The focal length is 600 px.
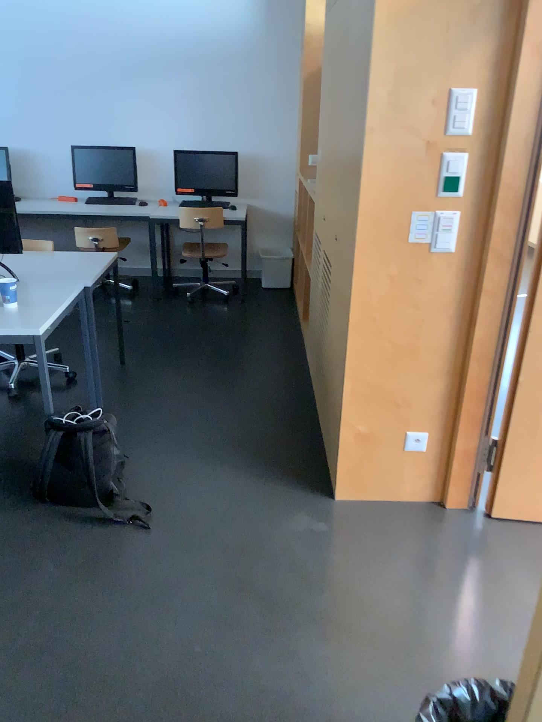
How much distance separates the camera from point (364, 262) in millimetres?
2229

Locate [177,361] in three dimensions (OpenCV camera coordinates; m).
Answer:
(-0.61, 0.05, 4.00)

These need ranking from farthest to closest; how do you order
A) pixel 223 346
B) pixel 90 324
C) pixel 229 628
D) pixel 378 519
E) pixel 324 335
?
pixel 223 346 > pixel 90 324 > pixel 324 335 > pixel 378 519 > pixel 229 628

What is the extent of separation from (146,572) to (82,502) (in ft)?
1.60

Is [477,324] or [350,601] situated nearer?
[350,601]

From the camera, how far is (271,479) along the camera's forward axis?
275 cm

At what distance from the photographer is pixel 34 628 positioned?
1.93 m

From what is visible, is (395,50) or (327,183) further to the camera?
(327,183)

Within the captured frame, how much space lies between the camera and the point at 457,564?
225 centimetres

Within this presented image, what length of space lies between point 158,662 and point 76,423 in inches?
40.0

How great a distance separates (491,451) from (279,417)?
120cm

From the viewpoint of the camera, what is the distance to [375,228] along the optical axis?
2180mm

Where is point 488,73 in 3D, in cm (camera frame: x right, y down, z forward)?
(72, -92, 198)

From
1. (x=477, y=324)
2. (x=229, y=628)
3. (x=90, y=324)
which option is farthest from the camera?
(x=90, y=324)

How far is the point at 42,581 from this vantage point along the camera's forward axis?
2115mm

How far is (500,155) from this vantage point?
2049 millimetres

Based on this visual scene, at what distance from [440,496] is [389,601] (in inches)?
25.5

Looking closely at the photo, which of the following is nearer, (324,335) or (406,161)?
(406,161)

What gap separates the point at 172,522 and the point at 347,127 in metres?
1.90

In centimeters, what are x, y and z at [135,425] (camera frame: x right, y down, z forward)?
(-71, 38, 317)

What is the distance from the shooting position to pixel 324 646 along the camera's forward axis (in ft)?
6.19

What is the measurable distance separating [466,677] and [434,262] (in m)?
1.37

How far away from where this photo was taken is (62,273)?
318 centimetres
